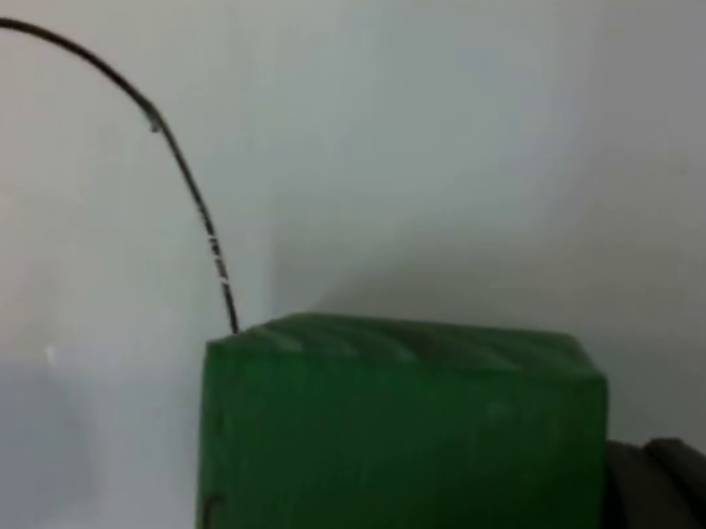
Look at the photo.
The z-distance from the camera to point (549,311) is 14.2 cm.
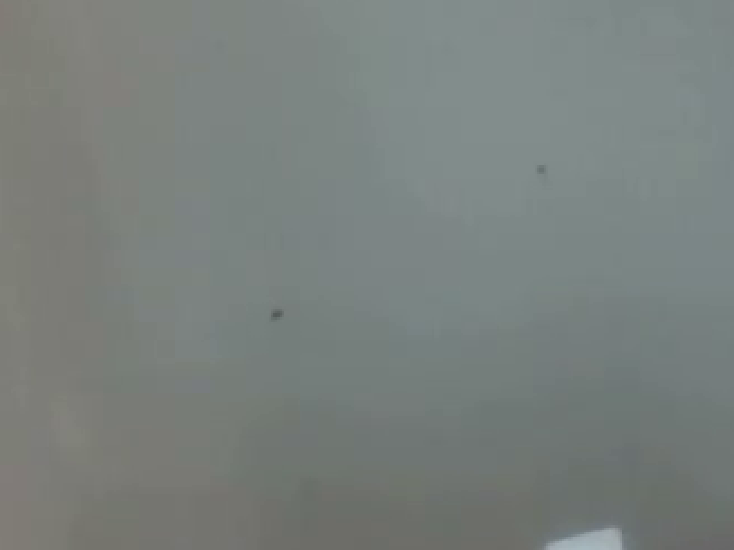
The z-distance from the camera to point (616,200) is 13.7 cm.
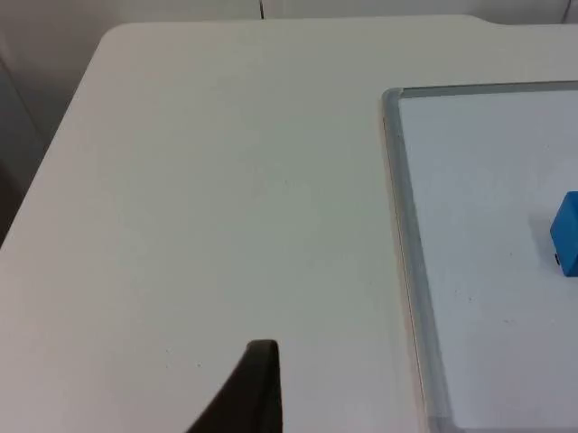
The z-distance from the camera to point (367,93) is 61.9 cm.
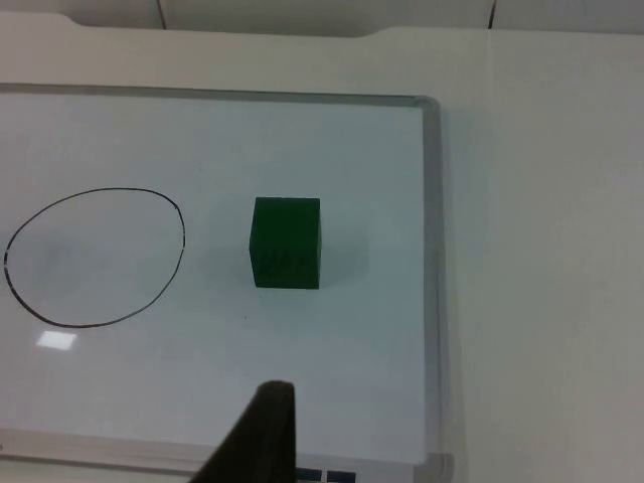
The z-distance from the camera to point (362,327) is 44.3 cm.
